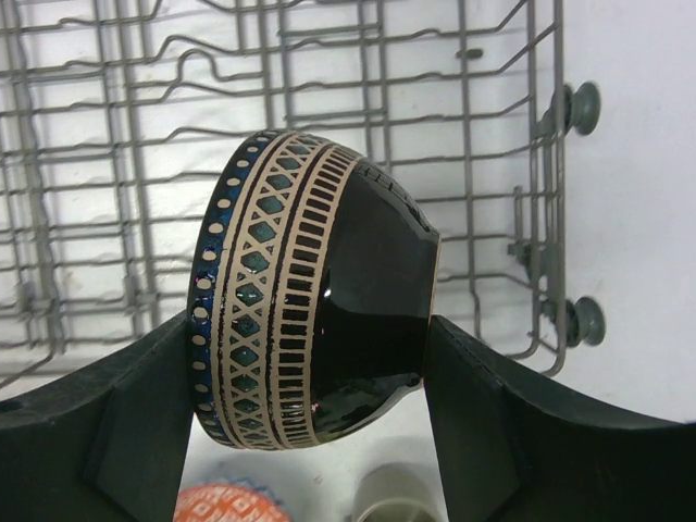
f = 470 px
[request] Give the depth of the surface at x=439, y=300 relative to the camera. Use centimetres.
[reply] approximately 36.0cm
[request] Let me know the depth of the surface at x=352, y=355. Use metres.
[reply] approximately 0.124m
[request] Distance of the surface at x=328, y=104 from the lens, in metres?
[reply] approximately 0.340m
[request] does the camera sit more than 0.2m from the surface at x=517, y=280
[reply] yep
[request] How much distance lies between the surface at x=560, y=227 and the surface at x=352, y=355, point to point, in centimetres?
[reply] approximately 18.6cm
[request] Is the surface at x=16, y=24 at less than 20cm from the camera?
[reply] nope
